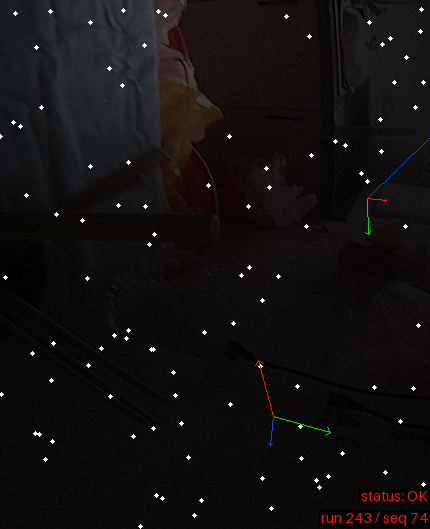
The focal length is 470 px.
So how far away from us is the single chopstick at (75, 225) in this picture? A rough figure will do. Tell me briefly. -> Approximately 99 mm.
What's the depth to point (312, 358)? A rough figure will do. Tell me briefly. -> 814 mm.
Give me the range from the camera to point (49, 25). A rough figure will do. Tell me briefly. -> Roughly 398 mm.
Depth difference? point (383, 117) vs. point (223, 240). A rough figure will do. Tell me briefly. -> Something like 504 mm.
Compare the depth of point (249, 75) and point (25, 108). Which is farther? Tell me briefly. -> I think point (249, 75).
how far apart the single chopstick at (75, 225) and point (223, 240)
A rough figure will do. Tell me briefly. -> 1217 mm
